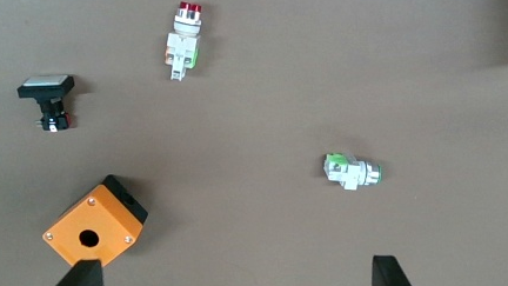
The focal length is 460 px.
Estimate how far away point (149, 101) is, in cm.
53.0
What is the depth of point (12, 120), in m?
0.529
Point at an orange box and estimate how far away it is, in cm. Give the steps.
Pixel: (102, 225)
Opposite edges: (75, 204), (120, 252)
Size in the image = √((120 - 75)² + (252 - 204)²) = 66 px
True size ≈ 7.1 cm
Depth = focal length · true size / size in the image = 460 · 7.1 / 66 = 49.5 cm
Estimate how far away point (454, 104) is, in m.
0.543
